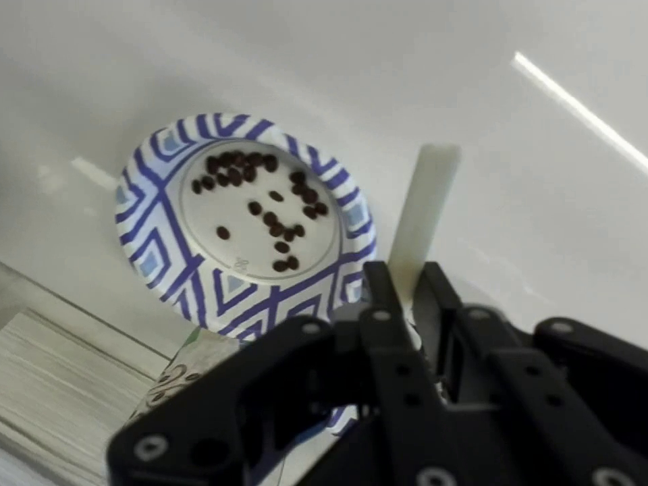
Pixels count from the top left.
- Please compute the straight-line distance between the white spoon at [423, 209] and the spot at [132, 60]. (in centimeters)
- 19.7 cm
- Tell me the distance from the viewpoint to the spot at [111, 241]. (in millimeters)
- 339 mm
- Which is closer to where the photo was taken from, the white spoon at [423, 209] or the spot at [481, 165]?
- the white spoon at [423, 209]
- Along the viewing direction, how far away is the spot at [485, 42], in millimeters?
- 234 mm
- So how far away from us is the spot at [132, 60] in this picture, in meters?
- 0.266 m
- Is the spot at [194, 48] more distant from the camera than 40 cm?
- no
